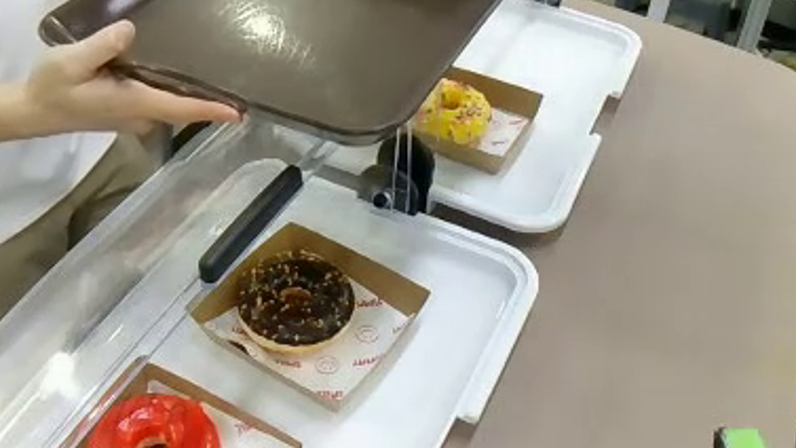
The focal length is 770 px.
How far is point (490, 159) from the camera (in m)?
0.75
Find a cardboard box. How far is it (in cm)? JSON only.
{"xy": [391, 299], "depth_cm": 61.1}
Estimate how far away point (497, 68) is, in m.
0.90
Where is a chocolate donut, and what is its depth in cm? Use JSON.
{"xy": [294, 301], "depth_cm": 58.2}
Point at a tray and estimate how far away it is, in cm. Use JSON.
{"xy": [256, 15], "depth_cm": 54.2}
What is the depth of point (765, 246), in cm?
73.9
